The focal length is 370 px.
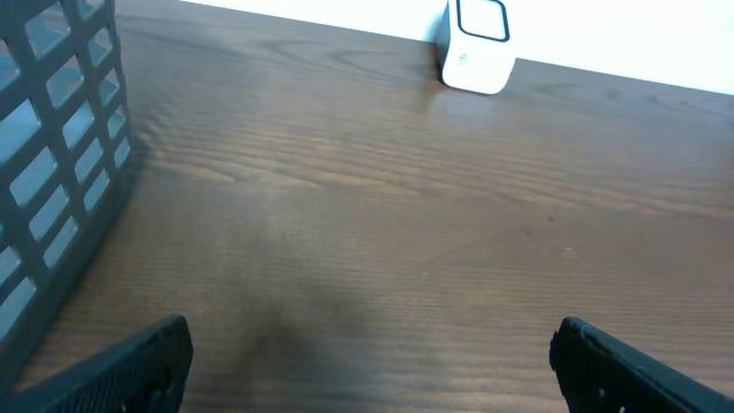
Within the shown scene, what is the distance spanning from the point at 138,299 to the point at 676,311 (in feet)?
1.340

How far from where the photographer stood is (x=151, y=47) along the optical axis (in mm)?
406

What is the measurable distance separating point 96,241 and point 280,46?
1.085ft

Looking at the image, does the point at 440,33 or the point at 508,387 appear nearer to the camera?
the point at 508,387

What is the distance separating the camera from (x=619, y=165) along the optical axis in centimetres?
45.2

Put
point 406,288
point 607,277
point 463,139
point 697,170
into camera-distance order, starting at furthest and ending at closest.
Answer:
point 697,170, point 463,139, point 607,277, point 406,288

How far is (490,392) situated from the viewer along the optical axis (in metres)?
0.230

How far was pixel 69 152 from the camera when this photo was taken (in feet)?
0.602

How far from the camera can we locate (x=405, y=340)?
0.242 meters

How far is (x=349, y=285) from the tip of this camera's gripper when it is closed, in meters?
0.166

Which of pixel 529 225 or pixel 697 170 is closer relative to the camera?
pixel 529 225

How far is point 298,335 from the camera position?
9.00 inches

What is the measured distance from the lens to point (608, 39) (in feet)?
2.023

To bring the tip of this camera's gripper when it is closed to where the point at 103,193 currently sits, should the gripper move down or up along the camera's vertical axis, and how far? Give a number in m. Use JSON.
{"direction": "up", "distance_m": 0.043}

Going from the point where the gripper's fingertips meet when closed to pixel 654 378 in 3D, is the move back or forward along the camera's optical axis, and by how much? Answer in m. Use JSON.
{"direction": "back", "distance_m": 0.031}

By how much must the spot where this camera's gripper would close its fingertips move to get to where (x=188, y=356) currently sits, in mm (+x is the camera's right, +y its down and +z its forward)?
(-46, 5, 1)

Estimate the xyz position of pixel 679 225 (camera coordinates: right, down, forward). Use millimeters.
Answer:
(333, 19, 395)

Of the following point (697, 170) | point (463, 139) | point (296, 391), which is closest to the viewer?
point (296, 391)

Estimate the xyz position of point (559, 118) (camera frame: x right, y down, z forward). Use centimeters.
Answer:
(25.7, -12.0, 50.1)

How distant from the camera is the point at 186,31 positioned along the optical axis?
445 millimetres

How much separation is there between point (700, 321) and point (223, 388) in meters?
0.372

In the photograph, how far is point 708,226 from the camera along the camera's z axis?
40.5 centimetres

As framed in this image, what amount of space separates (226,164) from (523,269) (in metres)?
0.261

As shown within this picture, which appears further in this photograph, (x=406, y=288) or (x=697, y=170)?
(x=697, y=170)

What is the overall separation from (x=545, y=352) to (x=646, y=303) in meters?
0.123

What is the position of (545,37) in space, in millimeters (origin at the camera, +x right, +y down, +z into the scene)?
(289, -279, 605)

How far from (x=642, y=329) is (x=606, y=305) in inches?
1.20
